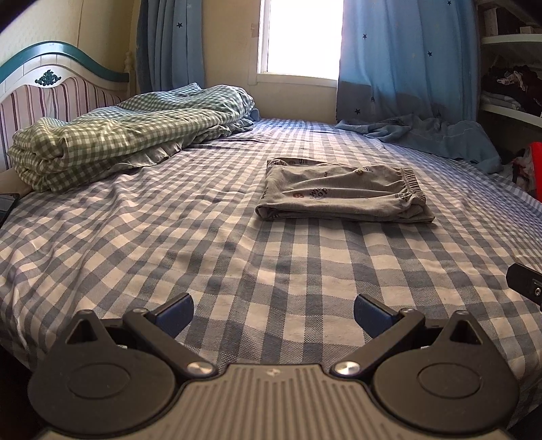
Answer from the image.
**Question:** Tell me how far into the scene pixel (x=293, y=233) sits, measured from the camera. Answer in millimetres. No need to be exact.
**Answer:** approx. 312 mm

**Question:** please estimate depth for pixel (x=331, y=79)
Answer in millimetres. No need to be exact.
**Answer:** approx. 1265 mm

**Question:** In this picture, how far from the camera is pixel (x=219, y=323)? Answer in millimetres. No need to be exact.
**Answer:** approx. 183 mm

